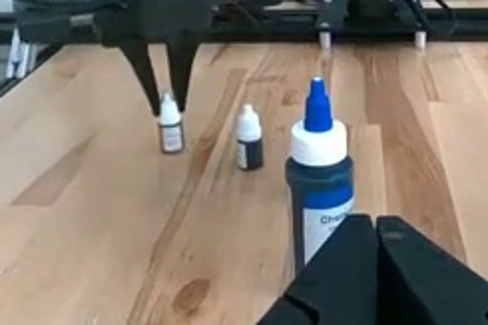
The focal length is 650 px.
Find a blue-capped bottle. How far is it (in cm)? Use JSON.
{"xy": [317, 166], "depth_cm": 31.0}
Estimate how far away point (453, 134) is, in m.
0.523
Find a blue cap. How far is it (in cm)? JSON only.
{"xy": [317, 120], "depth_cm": 31.0}
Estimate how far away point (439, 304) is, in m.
0.072
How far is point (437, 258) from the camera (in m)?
0.086
